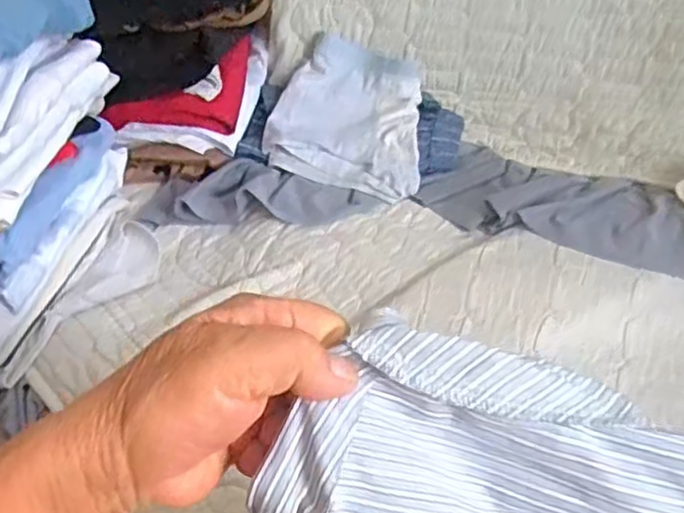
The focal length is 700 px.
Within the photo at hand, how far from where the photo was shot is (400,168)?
811 millimetres

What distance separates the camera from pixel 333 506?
0.252 m

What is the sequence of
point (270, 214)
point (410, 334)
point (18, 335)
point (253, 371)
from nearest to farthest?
point (253, 371)
point (410, 334)
point (18, 335)
point (270, 214)

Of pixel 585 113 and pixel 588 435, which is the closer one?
pixel 588 435

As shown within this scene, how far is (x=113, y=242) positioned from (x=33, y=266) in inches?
4.94

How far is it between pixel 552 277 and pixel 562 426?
1.392ft

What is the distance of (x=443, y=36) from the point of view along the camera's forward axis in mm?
870

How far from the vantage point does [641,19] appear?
82.6 cm

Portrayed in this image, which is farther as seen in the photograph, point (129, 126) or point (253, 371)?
point (129, 126)

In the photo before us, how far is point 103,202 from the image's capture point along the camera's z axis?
0.786m

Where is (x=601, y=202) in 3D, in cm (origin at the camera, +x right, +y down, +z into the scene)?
(27.7, -5.8, 75.8)

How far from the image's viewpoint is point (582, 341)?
0.631m

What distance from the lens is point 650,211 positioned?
74.3cm

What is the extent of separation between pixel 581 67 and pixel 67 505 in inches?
31.34

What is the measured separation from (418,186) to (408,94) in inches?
5.69

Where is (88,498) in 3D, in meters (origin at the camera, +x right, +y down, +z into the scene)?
(-0.086, 0.082, 0.235)

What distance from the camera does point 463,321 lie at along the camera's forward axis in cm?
64.2

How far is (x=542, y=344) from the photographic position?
0.628 metres

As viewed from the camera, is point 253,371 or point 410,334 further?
point 410,334

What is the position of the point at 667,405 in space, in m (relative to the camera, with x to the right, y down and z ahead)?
(0.267, 0.122, 0.583)

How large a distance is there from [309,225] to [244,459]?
48.1 centimetres

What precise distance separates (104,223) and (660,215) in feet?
1.956

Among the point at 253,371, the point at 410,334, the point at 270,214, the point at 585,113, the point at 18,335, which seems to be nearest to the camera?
the point at 253,371
